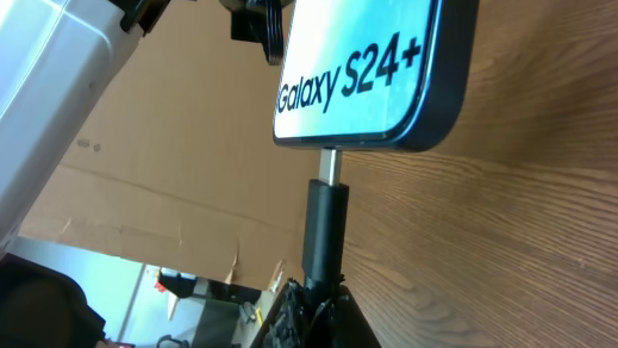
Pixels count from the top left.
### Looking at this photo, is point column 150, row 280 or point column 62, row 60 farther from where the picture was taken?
point column 150, row 280

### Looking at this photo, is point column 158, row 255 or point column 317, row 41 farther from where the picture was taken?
point column 158, row 255

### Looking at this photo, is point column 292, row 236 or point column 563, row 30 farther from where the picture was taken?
point column 292, row 236

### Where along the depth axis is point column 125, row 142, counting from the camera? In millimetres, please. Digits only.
776

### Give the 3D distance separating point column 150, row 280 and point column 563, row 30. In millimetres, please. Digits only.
3646

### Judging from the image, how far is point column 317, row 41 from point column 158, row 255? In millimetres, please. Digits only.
825

